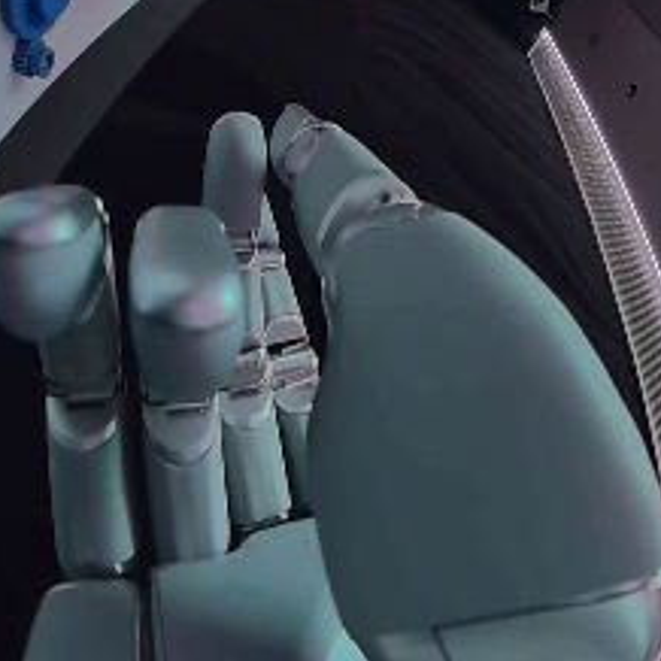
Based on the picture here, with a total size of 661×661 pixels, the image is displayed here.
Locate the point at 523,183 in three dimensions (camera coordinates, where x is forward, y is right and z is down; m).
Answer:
(1.417, 0.741, -0.445)

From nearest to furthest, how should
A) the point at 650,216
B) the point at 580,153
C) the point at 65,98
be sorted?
1. the point at 65,98
2. the point at 650,216
3. the point at 580,153

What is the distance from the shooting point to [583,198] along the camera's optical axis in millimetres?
1731

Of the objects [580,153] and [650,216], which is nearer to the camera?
[650,216]

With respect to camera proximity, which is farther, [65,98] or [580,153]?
[580,153]

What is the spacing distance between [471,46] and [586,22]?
0.970 meters

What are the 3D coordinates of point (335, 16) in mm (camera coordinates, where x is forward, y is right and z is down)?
(1297, 6, -904)

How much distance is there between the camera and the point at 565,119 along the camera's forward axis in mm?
2022

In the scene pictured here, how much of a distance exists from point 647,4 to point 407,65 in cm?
162.6

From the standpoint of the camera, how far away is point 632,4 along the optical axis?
1663 mm

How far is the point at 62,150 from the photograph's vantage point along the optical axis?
31.2 centimetres

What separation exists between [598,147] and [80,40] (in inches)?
88.24

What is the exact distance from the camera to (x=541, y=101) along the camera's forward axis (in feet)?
7.033

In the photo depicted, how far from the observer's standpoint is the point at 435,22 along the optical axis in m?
1.847

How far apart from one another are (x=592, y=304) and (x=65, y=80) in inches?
59.87

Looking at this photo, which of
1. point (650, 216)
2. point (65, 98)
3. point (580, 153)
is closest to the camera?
point (65, 98)

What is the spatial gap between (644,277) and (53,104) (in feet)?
5.894

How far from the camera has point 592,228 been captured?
161.6 centimetres

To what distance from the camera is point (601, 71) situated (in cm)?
182.3

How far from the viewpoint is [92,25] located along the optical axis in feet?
0.849

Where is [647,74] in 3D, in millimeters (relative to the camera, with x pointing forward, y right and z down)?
(1506, 1607, -1010)

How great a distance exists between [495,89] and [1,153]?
2.084 metres
